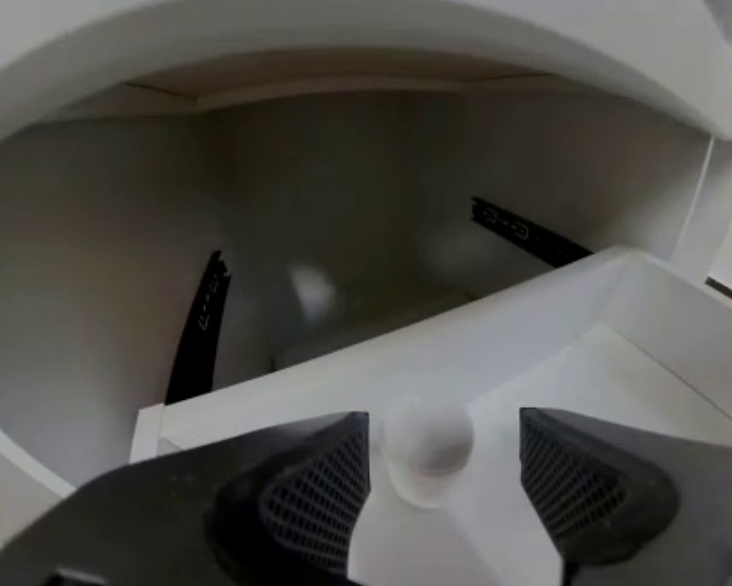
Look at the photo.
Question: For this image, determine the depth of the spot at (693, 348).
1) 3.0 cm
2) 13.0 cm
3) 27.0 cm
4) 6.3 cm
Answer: 2)

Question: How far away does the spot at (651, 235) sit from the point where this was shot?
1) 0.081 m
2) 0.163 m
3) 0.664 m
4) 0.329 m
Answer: 2)

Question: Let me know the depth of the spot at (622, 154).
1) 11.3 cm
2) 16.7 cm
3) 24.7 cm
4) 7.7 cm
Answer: 2)

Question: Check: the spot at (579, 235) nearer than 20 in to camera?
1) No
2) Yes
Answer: 2)

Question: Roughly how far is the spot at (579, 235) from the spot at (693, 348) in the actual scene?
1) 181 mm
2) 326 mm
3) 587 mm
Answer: 1)

